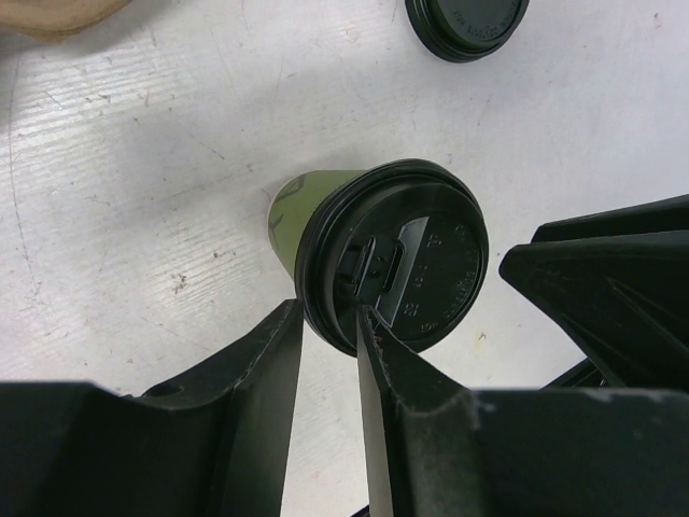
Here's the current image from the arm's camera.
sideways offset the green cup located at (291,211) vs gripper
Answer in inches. 0.9in left.
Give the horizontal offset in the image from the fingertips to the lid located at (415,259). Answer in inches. 1.3in right.
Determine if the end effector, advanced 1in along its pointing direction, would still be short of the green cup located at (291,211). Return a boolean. True
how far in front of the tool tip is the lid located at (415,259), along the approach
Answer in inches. About 1.2in.
